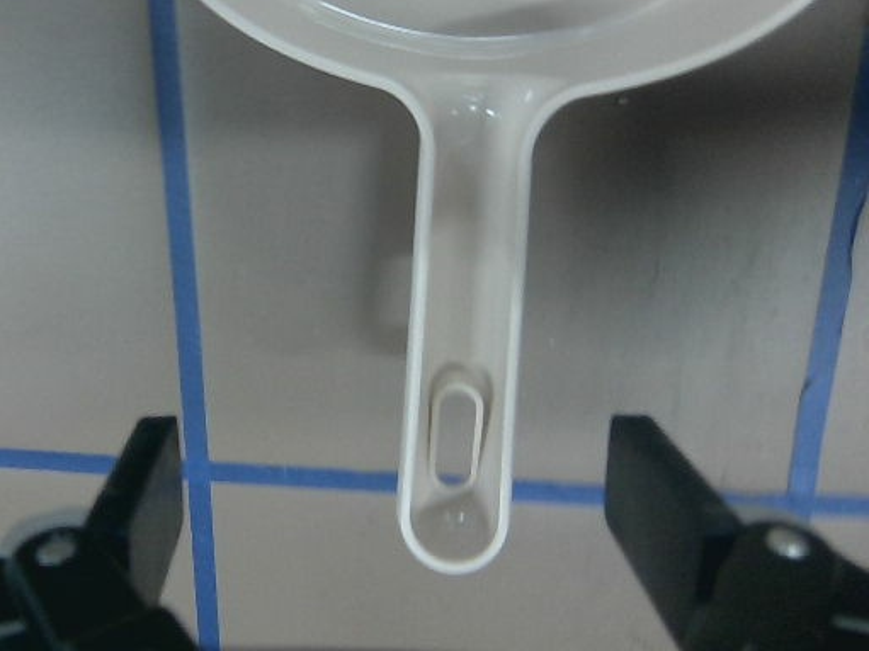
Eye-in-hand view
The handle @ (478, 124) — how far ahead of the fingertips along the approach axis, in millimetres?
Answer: 77 mm.
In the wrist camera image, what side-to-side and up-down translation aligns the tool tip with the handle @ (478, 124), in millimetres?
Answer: 26 mm to the right, 57 mm up.
